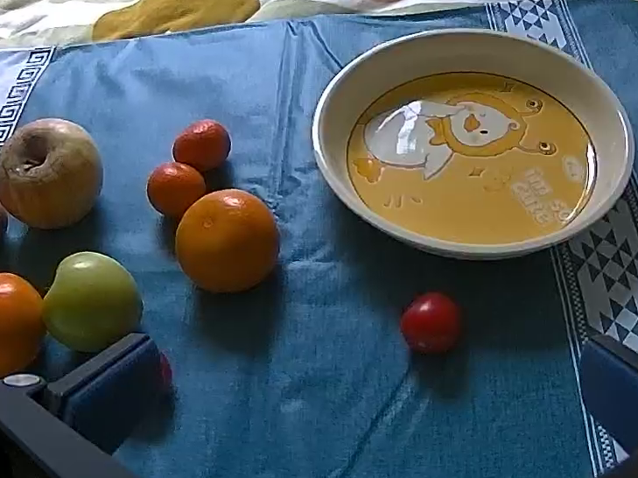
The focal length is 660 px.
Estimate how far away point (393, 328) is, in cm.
34.7
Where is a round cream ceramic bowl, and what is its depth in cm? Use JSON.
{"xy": [432, 52], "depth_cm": 47.0}
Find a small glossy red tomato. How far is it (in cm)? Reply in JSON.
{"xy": [432, 321], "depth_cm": 32.4}
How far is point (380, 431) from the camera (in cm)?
30.8
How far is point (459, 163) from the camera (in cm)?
41.9
